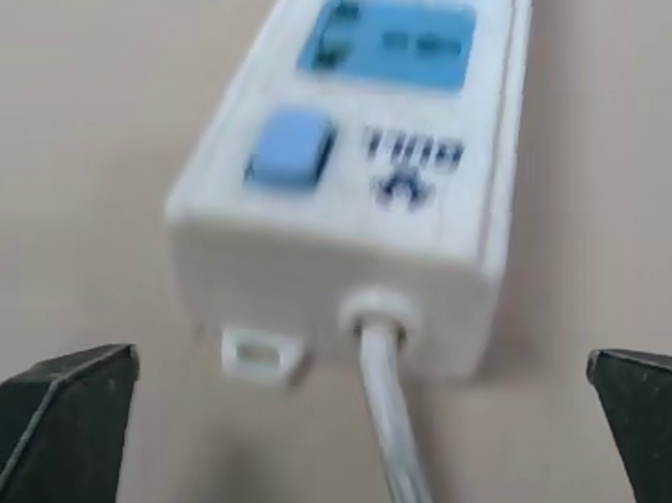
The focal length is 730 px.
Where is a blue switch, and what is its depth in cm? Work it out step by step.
Location: (286, 150)
Edge pixels: (259, 137), (324, 161)
Apparent size = √((324 − 259)² + (161 − 137)²) = 69 px
Physical size ≈ 1.2 cm
Distance from the camera = focal length × physical size ÷ apparent size = 730 × 1.2 ÷ 69 = 12.7 cm
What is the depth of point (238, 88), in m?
0.141
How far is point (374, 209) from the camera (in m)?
0.121
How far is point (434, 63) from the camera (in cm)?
14.9
